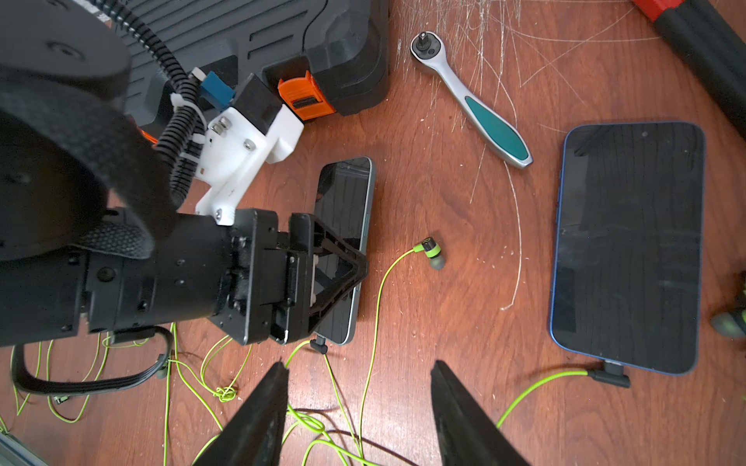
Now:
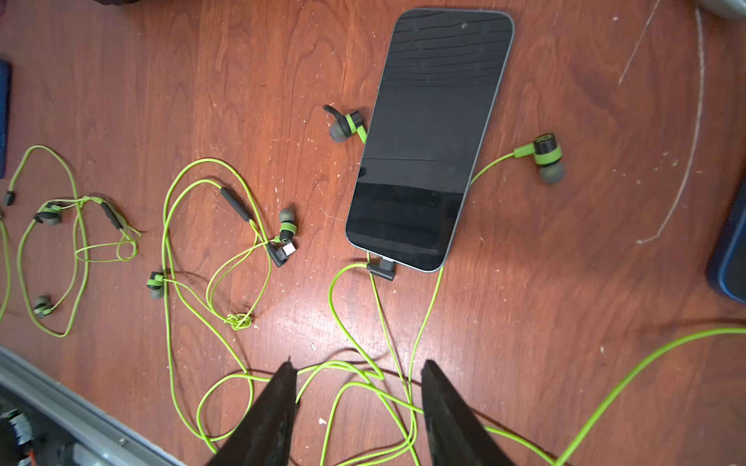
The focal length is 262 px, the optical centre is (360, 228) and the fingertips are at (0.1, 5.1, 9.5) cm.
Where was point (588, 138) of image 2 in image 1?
[458, 238]
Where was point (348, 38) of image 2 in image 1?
[307, 176]
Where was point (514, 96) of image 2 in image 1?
[410, 212]
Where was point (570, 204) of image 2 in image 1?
[455, 284]
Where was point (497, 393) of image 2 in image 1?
[425, 444]
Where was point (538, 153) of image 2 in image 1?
[425, 250]
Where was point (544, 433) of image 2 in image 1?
out of view
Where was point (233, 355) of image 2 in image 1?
[219, 427]
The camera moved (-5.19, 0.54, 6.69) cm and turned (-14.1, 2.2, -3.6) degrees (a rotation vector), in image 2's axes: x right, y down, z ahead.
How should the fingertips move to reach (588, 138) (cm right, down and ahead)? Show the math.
In image 1: (458, 238)
Lens distortion: small
Corrected for the turn = (458, 238) rotated by (14.1, -2.2, 3.6) degrees = (450, 179)
Disparity in x = 450 − 588 = -138 px
Pixels from centre = 450 − 360 = 90 px
Depth = (focal length × move right − pixels from centre × move ahead) ÷ disparity = (262 × (-5.19) − 90 × 6.69) ÷ (-138) = (-1359.78 − 602.1) ÷ (-138) = -1961.88 ÷ (-138) = 14.2 cm
Right of the camera ≈ 12.4 cm
Down from the camera ≈ -4.6 cm
Offset = (right, down, depth) − fingertips = (12.4, -4.6, 14.2) − (0.1, 5.1, 9.5) = (12.3, -9.7, 4.7) cm
Would closing now pinch that exact spot? no
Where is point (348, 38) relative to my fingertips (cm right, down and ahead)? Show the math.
In image 1: (307, 176)
Lens distortion: small, but non-square pixels can throw off triangulation
Depth ≈ 18.4 cm
Right of the camera ≈ -0.8 cm
Down from the camera ≈ -12.5 cm
Offset = (right, down, depth) − fingertips = (-0.8, -12.5, 18.4) − (0.1, 5.1, 9.5) = (-0.9, -17.6, 8.9) cm
Would closing now pinch that exact spot? no
